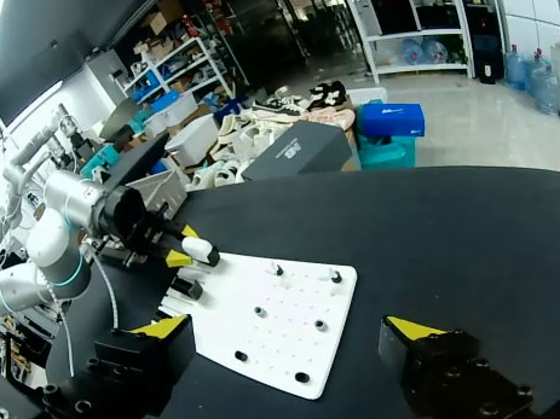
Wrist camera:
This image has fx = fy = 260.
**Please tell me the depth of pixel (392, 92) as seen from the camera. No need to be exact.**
In camera coordinates, pixel (392, 92) has a depth of 227 cm.

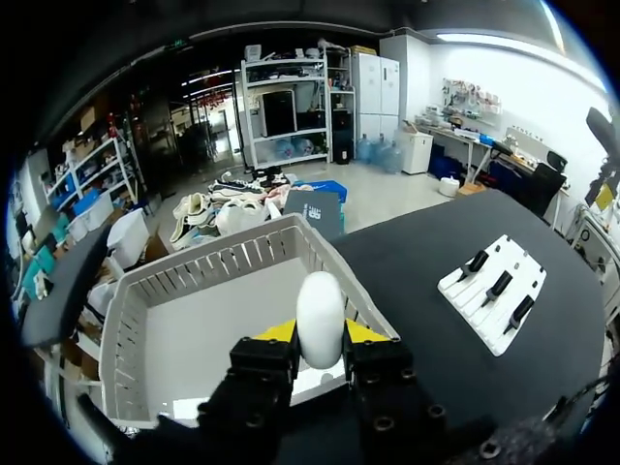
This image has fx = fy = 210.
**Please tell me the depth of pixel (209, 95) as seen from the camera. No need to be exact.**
In camera coordinates, pixel (209, 95) has a depth of 249 cm.

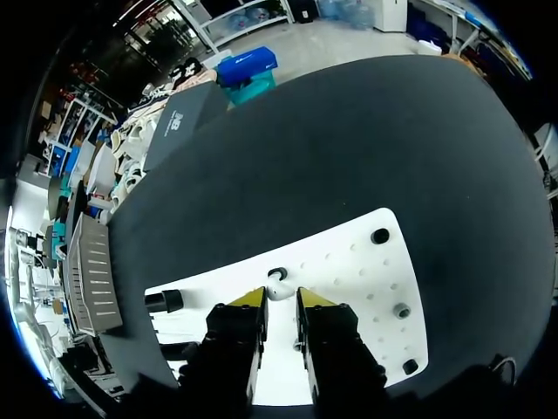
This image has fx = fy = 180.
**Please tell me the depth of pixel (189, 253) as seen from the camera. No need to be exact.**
In camera coordinates, pixel (189, 253) has a depth of 18 cm.

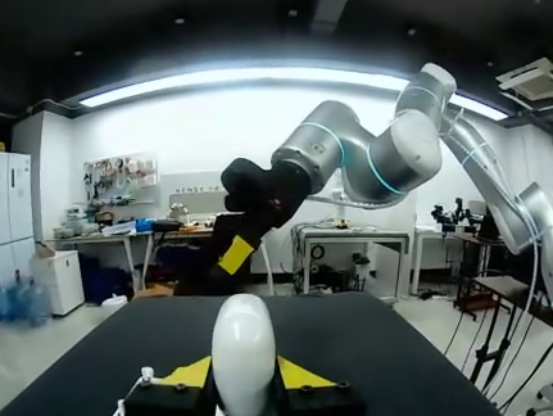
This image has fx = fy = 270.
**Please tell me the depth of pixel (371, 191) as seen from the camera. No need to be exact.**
In camera coordinates, pixel (371, 191) has a depth of 41 cm.

